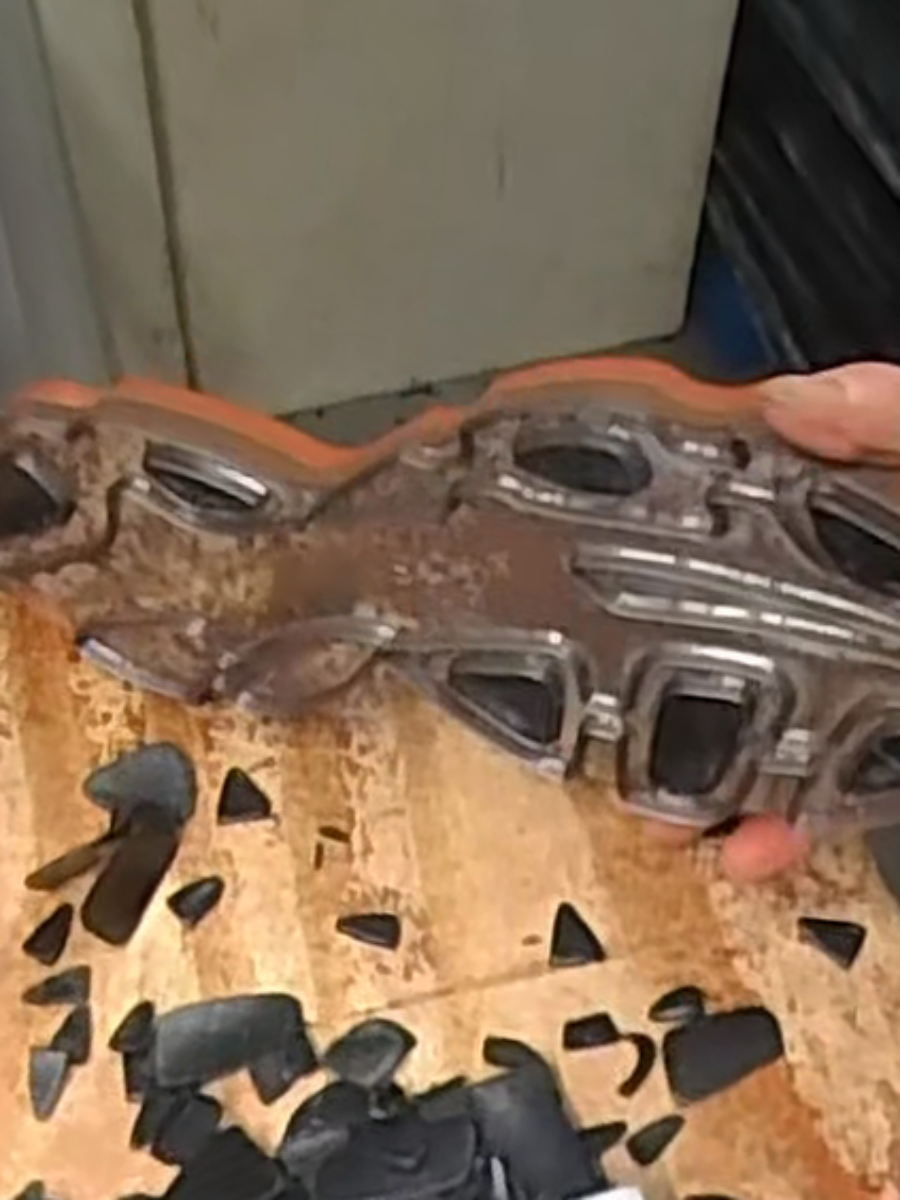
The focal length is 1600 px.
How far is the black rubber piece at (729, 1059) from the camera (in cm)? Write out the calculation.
Endpoints: (666, 1075), (779, 1023)
Physical span ≈ 3.3 cm
Apparent span = √((779 − 666)² + (1075 − 1023)²) = 124 px
Depth = focal length × physical span / apparent span = 1600 × 3.3 / 124 = 42.6 cm
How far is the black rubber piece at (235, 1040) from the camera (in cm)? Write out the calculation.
Endpoints: (148, 1051), (304, 1024)
Physical span ≈ 4.0 cm
Apparent span = √((304 − 148)² + (1051 − 1024)²) = 158 px
Depth = focal length × physical span / apparent span = 1600 × 4.0 / 158 = 40.5 cm
